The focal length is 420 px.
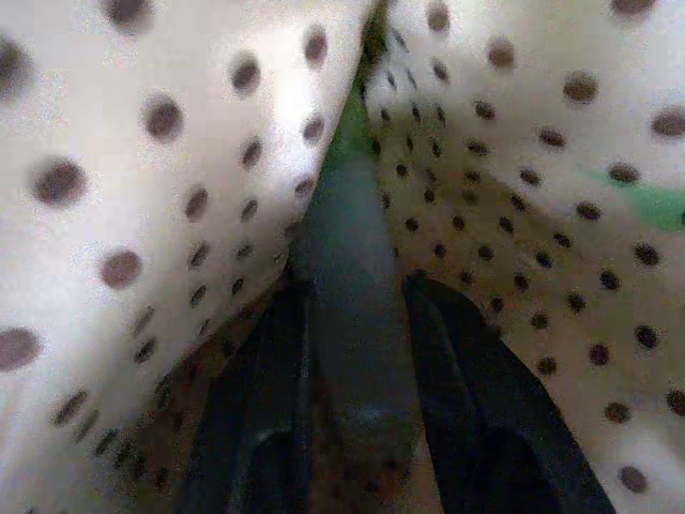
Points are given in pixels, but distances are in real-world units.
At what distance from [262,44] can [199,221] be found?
27mm

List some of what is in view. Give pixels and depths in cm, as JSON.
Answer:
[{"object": "green highlighter", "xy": [349, 245], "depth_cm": 9.5}]

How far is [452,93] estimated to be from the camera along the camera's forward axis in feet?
0.251

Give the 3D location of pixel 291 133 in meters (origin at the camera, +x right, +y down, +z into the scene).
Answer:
(-0.008, -0.021, 0.072)

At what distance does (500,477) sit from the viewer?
0.062 m

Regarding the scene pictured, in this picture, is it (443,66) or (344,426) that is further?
(344,426)

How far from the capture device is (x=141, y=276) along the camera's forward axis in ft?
0.205

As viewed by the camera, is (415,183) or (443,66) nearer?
(443,66)

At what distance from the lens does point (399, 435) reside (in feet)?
0.329

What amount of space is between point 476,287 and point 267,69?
7.0 centimetres

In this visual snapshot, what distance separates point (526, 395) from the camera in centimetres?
6.4

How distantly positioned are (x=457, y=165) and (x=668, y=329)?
49 millimetres

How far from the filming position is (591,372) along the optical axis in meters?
0.082

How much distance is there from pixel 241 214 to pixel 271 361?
25mm

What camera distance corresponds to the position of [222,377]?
0.069 metres

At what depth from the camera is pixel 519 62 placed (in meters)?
0.065

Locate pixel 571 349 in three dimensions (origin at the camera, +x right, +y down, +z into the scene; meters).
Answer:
(0.048, 0.019, 0.086)
